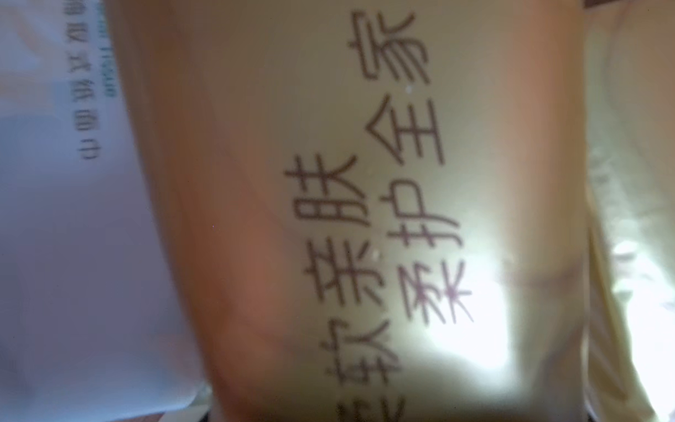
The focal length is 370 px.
Of pixel x=597, y=227 and pixel x=79, y=358, the one farther from the camera is pixel x=79, y=358.
Ranking pixel x=47, y=405 and pixel x=612, y=104 by depth, the farther comes out as pixel x=47, y=405.
Going straight from pixel x=95, y=131 to pixel x=79, y=358 covers 2.6 inches.
The depth of pixel x=95, y=131 is 4.9 inches.
In camera coordinates, pixel x=152, y=311 has a depth of 5.1 inches.
